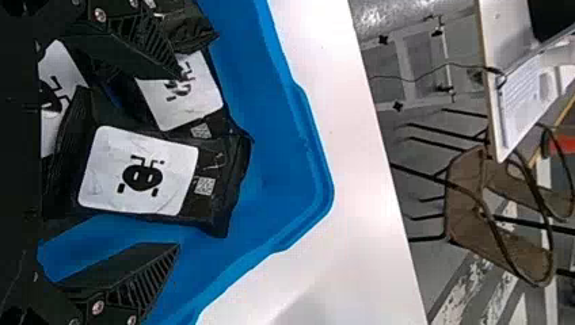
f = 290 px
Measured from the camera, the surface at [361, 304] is 45.2 cm away.
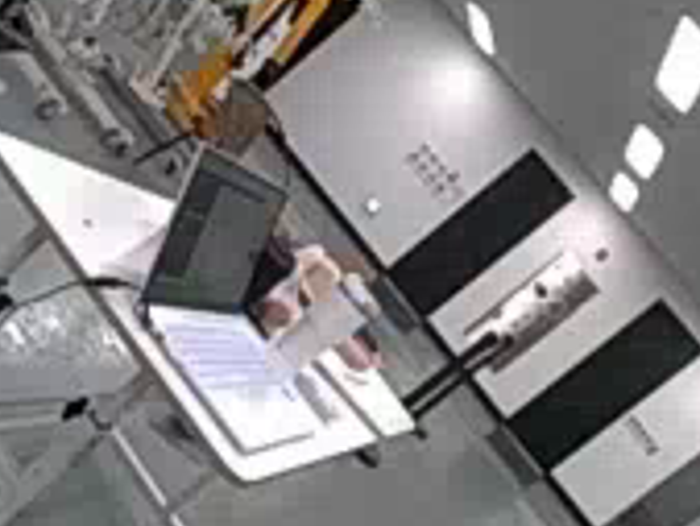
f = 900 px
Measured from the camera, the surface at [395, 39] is 880.5 cm away.
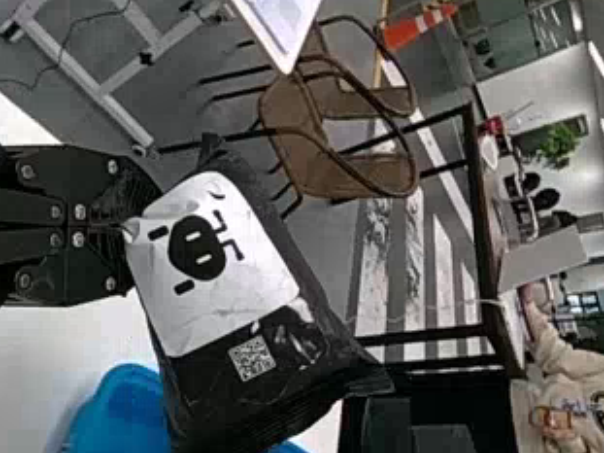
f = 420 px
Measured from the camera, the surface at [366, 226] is 303.0 cm away.
